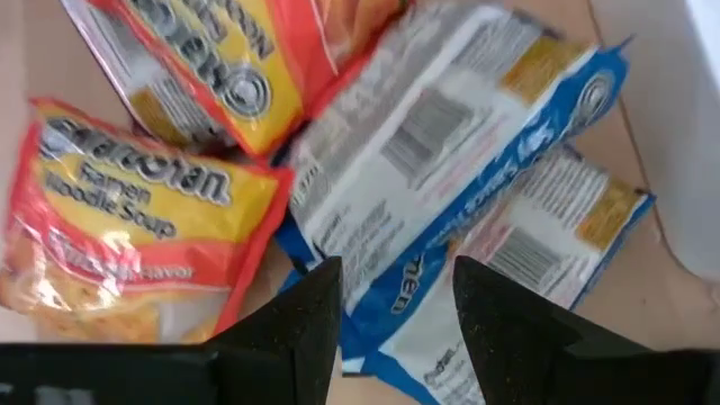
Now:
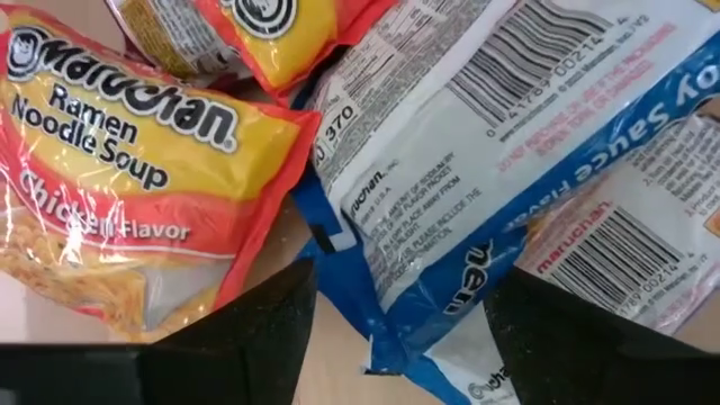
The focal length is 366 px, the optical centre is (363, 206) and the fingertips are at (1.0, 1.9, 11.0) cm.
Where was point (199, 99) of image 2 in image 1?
[199, 167]
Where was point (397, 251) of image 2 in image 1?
[354, 270]
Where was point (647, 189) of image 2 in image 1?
[534, 212]
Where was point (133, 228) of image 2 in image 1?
[149, 272]
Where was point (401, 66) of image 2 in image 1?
[350, 137]
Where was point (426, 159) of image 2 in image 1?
[369, 204]
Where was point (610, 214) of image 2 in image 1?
[511, 232]
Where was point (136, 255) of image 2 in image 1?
[151, 294]
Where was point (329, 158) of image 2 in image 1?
[302, 205]
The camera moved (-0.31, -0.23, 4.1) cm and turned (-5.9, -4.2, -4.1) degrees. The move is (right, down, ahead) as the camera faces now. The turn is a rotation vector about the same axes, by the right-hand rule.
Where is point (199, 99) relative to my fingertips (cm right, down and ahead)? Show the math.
In image 1: (199, 167)
Lens distortion: small
Without the rotation = (199, 167) rotated by (5.9, 4.2, 4.1) degrees = (232, 119)
Parallax in x = 232 − 199 = 33 px
Pixels from centre = 232 − 363 = -131 px
Depth = (focal length × move right − pixels from centre × move ahead) ÷ parallax = (366 × (-0.31) − (-131) × 4.1) ÷ 33 = (-113.46 − (-537.1)) ÷ 33 = 423.64 ÷ 33 = 12.8 cm
Right of the camera = (x − centre x) × depth ÷ focal length = (199 − 363) × 12.8 ÷ 366 = -5.7 cm
Down from the camera = (y − centre y) × depth ÷ focal length = (99 − 206) × 12.8 ÷ 366 = -3.7 cm
From the fingertips = (right, down, depth) − fingertips = (-5.7, -3.7, 12.8) − (1.0, 1.9, 11.0) = (-6.7, -5.6, 1.8) cm
Would closing now pinch that exact spot? no
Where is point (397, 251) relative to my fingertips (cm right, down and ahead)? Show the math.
In image 1: (354, 270)
Lens distortion: small
Without the rotation = (354, 270) rotated by (5.9, 4.2, 4.1) degrees = (378, 232)
Parallax in x = 378 − 397 = -19 px
Pixels from centre = 378 − 363 = 15 px
Depth = (focal length × move right − pixels from centre × move ahead) ÷ parallax = (366 × (-0.31) − 15 × 4.1) ÷ (-19) = (-113.46 − 61.5) ÷ (-19) = -174.96 ÷ (-19) = 9.2 cm
Right of the camera = (x − centre x) × depth ÷ focal length = (397 − 363) × 9.2 ÷ 366 = 0.9 cm
Down from the camera = (y − centre y) × depth ÷ focal length = (251 − 206) × 9.2 ÷ 366 = 1.1 cm
From the fingertips = (right, down, depth) − fingertips = (0.9, 1.1, 9.2) − (1.0, 1.9, 11.0) = (-0.1, -0.8, -1.8) cm
Would closing now pinch that exact spot? maybe
